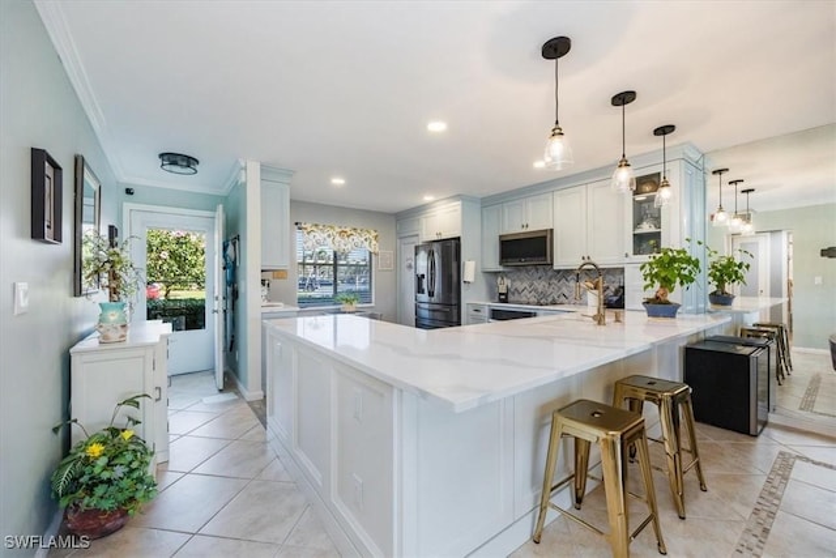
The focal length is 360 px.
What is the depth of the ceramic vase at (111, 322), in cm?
214.5
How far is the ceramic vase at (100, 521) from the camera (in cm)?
166.5
